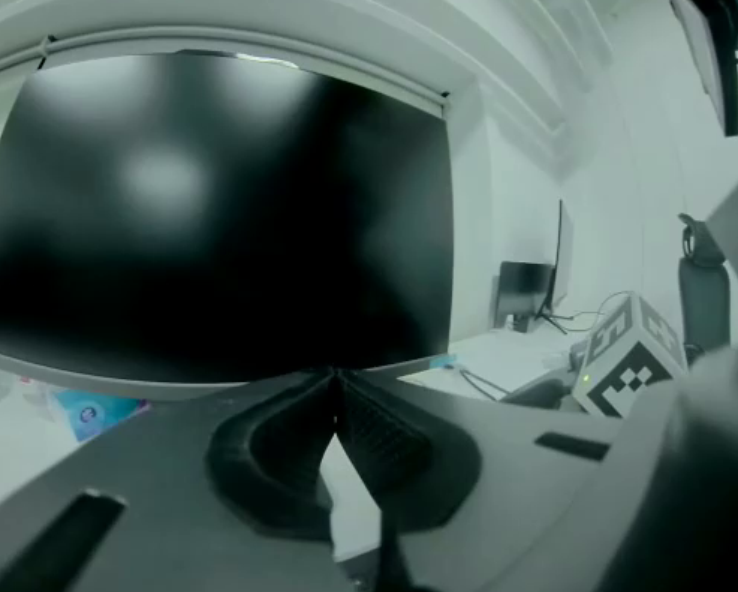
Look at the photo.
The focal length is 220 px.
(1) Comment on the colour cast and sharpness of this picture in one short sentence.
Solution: The picture has a pale greenish cast and looks rather soft, with blur at the lower right.
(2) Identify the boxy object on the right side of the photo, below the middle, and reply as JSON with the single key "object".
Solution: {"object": "cube with black-and-white square marker patterns"}
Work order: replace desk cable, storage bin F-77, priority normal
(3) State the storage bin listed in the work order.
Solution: Bin F-77
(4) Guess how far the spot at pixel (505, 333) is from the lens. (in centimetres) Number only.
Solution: 76.7
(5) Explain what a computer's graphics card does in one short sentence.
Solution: It processes graphics data and produces the images sent to a display.
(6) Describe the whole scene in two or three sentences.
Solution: A wide-angle view past a dark gripper shows a large, dark screen filling much of the left and centre. To the right, a white desk holds a smaller monitor, some cables and a cube with black-and-white patterns. The walls are pale, and a dark chair back stands near the right edge.
